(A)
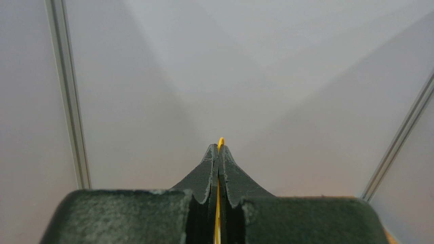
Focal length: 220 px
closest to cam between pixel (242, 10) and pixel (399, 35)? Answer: Pixel (242, 10), by the look of it.
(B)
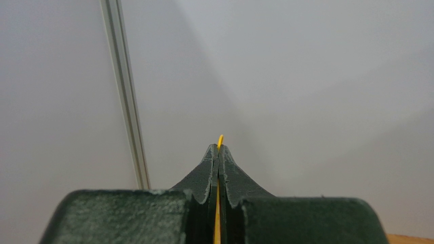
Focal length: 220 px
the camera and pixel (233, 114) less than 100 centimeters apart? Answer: Yes.
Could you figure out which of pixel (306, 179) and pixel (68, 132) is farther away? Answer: Pixel (306, 179) lies farther out.
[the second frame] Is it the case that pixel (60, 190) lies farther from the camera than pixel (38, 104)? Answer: Yes.
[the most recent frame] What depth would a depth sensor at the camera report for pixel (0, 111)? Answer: About 29.7 centimeters.
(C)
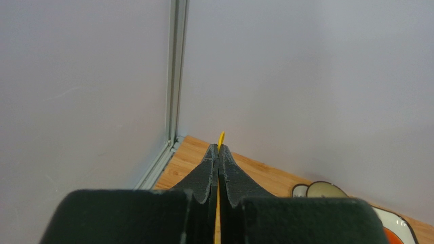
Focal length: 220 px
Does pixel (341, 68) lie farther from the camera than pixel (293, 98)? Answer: No.
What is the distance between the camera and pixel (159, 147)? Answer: Pixel (159, 147) sits about 69.5 centimeters away.
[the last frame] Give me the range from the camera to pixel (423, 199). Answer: Approximately 61.1 centimeters.
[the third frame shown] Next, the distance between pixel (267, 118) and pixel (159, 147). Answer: 34.5 centimeters
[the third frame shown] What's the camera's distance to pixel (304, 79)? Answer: It's roughly 49.7 centimeters from the lens.
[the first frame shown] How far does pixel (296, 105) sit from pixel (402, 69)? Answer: Best guess: 39.8 centimeters.
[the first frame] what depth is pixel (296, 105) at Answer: Looks like 76.0 centimeters.
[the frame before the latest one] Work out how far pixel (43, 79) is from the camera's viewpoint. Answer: Roughly 35.0 centimeters from the viewpoint.
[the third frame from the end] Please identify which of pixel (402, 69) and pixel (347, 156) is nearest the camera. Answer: It looks like pixel (402, 69) is nearer.
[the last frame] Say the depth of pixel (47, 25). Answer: That's 23.5 centimeters.
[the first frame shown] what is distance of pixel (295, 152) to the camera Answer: Roughly 86.0 centimeters from the viewpoint.
